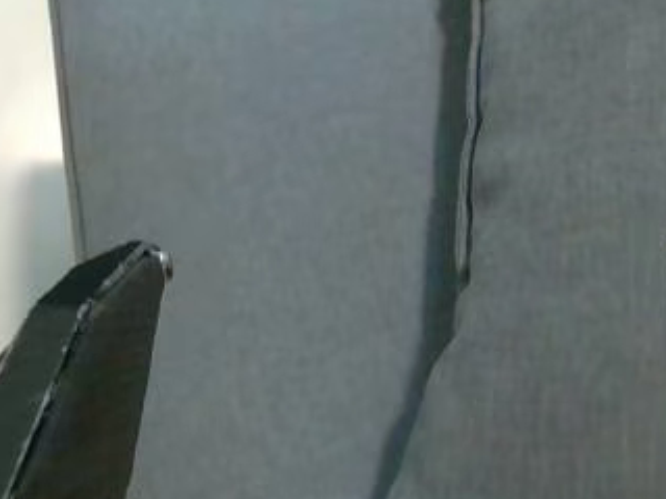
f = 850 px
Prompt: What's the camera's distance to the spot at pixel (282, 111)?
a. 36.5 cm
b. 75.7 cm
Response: a

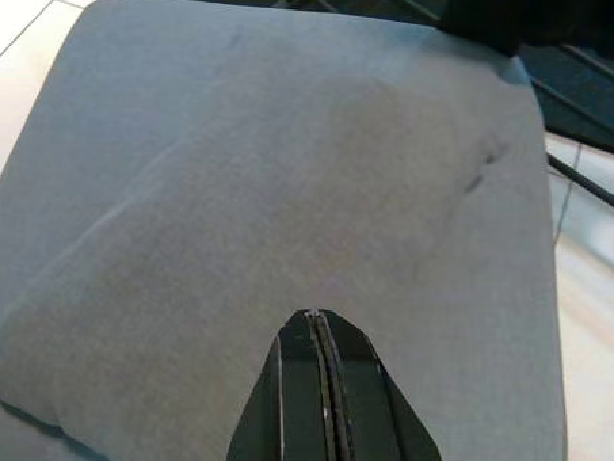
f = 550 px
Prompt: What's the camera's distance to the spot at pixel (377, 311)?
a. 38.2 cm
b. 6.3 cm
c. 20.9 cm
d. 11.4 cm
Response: a

